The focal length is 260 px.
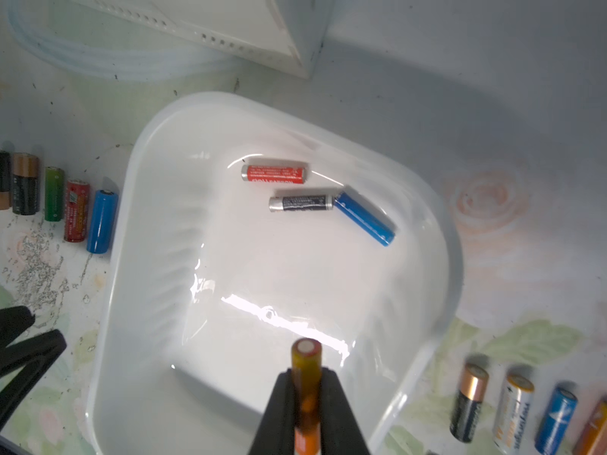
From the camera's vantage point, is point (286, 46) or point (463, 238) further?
point (463, 238)

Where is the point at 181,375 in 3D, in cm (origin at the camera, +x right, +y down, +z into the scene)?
(-10.6, 11.9, 21.6)

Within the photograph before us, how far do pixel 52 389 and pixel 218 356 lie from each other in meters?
0.21

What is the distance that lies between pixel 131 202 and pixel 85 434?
29.9 centimetres

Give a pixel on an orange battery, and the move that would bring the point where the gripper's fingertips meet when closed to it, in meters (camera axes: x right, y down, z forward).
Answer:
(306, 360), offset (0.002, -0.014, -0.014)

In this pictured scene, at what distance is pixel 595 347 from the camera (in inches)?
6.24

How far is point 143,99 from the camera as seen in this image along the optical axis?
0.633 ft

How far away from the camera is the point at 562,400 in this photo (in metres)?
0.16

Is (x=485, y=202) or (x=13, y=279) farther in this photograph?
(x=13, y=279)

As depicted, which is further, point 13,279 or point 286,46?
point 13,279

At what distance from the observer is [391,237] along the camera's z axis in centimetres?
16.3

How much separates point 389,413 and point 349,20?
0.657 feet

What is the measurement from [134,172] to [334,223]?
0.386 ft

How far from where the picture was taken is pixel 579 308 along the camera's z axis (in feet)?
0.51

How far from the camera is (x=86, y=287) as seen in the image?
234 millimetres

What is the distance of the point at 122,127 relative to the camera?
0.657 ft

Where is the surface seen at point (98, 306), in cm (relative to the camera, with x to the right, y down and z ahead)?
(-19.2, 7.0, 23.4)

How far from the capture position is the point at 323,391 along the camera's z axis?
7.9cm
